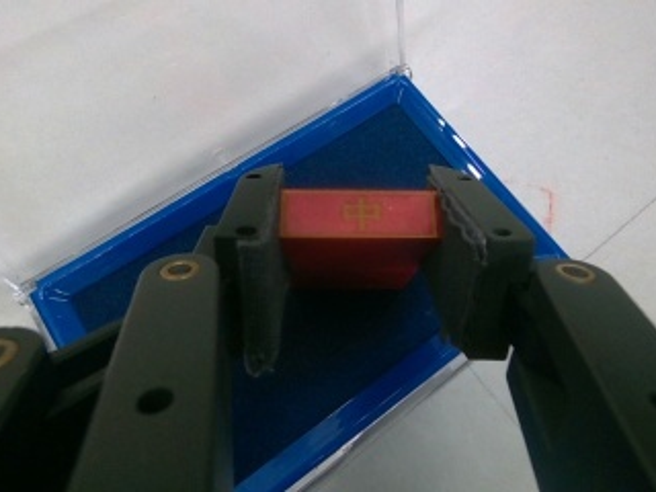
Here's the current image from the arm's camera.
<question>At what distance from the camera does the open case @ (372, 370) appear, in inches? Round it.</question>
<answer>Approximately 5 in.</answer>
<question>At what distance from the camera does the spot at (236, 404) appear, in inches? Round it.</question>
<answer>Approximately 4 in.</answer>
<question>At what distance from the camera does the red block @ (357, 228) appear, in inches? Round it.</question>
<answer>Approximately 4 in.</answer>
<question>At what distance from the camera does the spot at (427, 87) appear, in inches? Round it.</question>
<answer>Approximately 7 in.</answer>
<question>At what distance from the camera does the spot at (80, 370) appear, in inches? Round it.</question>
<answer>Approximately 3 in.</answer>
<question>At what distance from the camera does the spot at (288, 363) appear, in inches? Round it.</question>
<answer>Approximately 5 in.</answer>
